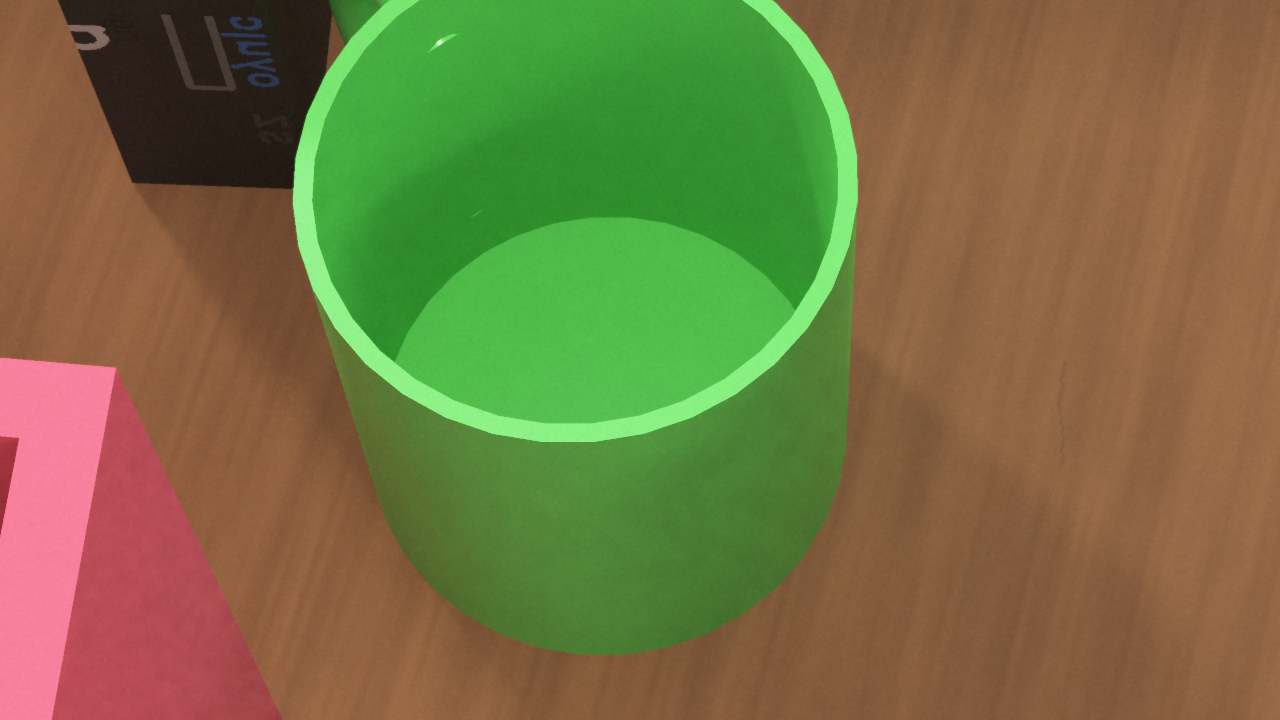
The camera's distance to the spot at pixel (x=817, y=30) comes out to 25 inches.
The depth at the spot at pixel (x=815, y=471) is 22 inches.
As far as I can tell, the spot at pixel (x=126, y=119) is 24 inches from the camera.
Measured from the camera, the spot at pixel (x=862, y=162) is 25 inches away.
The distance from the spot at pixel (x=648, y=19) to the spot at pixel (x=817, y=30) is 4 inches.
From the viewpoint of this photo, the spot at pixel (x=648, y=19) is 22 inches away.
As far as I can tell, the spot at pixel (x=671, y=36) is 22 inches from the camera.
